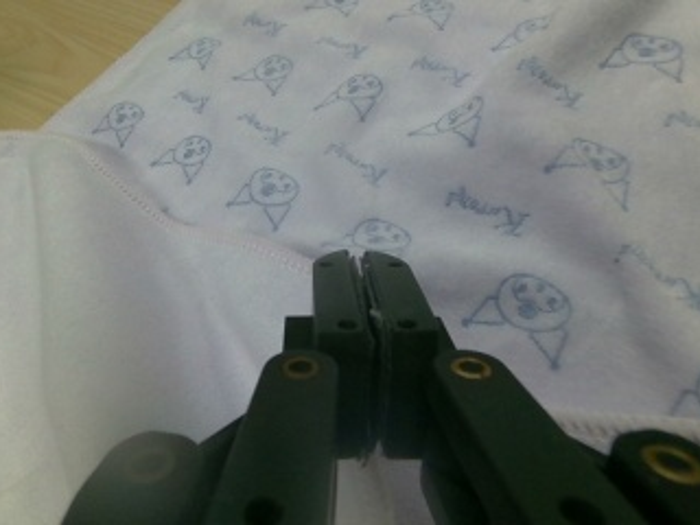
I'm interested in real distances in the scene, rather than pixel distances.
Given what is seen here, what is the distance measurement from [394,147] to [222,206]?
73 mm

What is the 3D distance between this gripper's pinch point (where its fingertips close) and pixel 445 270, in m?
0.04

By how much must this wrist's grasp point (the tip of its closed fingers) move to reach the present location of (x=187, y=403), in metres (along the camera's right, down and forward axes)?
(-0.048, 0.035, 0.024)

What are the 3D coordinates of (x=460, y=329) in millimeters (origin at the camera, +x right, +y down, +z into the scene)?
(30, 18, 131)

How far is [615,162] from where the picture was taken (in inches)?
6.33

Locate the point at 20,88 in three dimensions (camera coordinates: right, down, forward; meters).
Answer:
(-0.210, -0.111, 0.286)

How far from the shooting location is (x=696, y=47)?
183 millimetres

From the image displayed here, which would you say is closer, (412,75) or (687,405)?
(687,405)

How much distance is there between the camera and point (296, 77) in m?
0.22

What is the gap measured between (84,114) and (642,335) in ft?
0.87

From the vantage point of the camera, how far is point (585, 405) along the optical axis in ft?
0.34

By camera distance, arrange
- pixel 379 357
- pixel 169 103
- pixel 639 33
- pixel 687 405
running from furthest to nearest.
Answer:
pixel 169 103, pixel 639 33, pixel 687 405, pixel 379 357

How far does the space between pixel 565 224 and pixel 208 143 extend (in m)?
0.15

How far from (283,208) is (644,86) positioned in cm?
13.8

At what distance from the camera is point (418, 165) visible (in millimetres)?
177

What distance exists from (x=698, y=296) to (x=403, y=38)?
0.516 ft

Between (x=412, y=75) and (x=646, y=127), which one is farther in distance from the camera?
(x=412, y=75)

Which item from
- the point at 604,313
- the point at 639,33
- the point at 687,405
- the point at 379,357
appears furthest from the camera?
the point at 639,33

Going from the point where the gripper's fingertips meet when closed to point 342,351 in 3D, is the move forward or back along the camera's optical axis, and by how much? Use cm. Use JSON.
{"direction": "back", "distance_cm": 3.4}

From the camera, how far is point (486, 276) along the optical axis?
0.14 m

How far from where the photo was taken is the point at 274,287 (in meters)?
0.16

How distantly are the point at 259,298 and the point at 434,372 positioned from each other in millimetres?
99

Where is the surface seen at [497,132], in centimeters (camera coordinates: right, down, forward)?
(5.2, -4.6, 17.4)

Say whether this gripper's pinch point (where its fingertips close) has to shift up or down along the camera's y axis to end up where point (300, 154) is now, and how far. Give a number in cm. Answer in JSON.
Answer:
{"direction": "up", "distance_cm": 5.1}

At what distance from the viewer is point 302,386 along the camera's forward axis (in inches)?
2.58

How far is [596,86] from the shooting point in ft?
0.59

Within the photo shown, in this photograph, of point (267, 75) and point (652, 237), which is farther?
point (267, 75)
